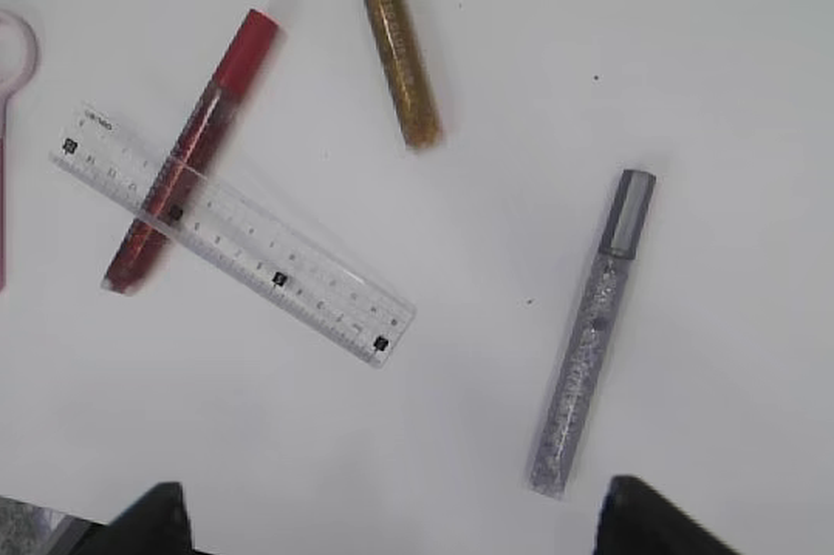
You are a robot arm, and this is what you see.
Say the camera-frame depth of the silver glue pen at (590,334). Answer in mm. 289 millimeters
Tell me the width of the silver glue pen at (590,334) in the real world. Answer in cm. 1.5 centimeters
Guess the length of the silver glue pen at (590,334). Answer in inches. 5.1 inches
